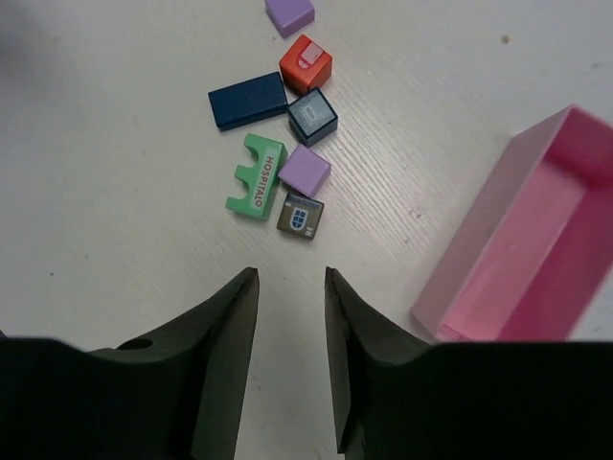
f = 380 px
(1) How long do you think the blue block at pixel x=256, y=100 is in millimetres? Tell me briefly.
Solution: 59 mm end to end.
(2) The blue block at pixel x=256, y=100 — how wide is it in reality in millimetres? Answer in a sentence.
Solution: I'd put it at 31 mm.
(3) How wide do my fingers need to spread to hold the orange block at pixel x=305, y=64 in millimetres? Tell me briefly.
Solution: Maybe 36 mm.
(4) Can I get the width of the purple block at pixel x=305, y=172 in millimetres? Tell me briefly.
Solution: Approximately 31 mm.
(5) Report the point-to-point distance between the pink tray at pixel x=524, y=264 and the orange block at pixel x=305, y=64. Measure in millimetres. Tell me briefly.
Solution: Around 231 mm.
